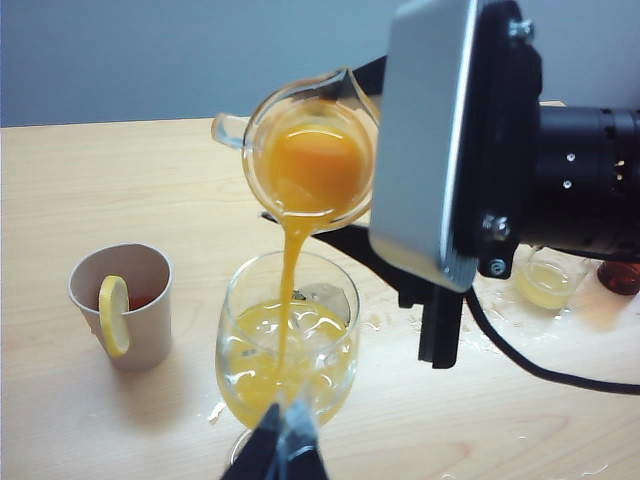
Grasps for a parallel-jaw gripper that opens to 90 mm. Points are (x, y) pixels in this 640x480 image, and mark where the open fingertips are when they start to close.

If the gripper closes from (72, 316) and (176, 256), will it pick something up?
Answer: Yes

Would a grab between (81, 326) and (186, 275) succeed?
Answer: Yes

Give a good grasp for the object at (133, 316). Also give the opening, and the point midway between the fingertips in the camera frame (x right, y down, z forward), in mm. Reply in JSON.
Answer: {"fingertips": [[59, 288], [180, 269]], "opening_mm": 86, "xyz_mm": [-159, 29, 352]}

